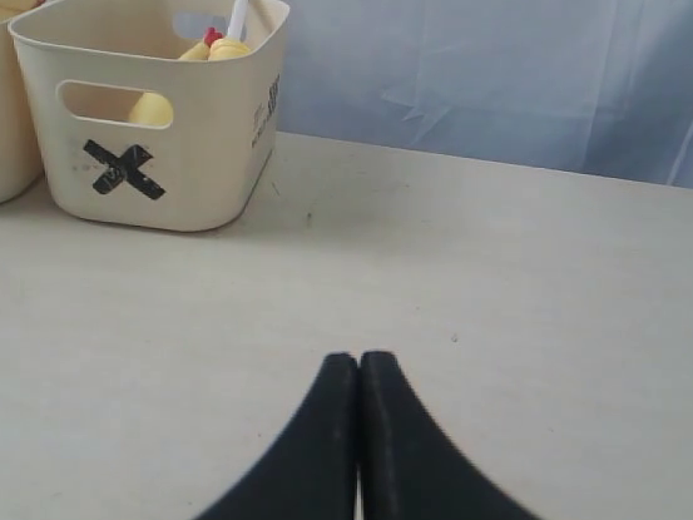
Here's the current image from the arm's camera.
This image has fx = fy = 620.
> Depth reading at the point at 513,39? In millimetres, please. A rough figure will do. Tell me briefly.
710 millimetres from the camera.
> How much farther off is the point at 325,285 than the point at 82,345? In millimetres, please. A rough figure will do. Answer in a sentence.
It's 74 millimetres deeper.
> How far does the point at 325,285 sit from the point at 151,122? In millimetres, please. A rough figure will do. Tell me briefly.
183 millimetres
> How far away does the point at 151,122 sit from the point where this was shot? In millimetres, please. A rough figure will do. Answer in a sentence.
The depth is 473 millimetres.
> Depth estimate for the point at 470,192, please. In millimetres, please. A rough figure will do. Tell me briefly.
Depth: 606 millimetres.
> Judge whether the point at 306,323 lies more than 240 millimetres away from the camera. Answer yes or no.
Yes.
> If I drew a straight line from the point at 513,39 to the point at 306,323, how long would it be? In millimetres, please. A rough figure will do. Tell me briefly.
473 millimetres
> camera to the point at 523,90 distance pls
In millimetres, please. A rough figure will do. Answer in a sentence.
That's 742 millimetres.
